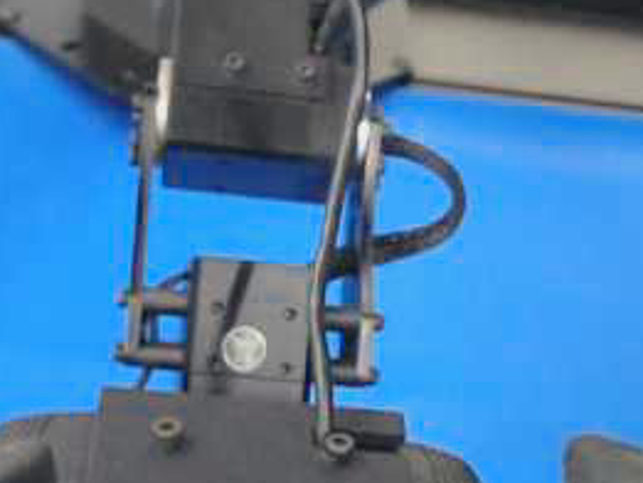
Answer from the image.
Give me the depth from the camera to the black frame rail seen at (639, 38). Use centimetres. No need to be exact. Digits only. 89
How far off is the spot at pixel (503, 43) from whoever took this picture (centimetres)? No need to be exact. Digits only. 86
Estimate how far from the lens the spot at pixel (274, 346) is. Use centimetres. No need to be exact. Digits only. 29
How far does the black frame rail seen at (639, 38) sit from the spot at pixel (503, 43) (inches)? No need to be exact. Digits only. 3
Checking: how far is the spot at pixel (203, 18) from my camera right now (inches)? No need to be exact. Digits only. 13
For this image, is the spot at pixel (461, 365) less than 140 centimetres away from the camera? yes
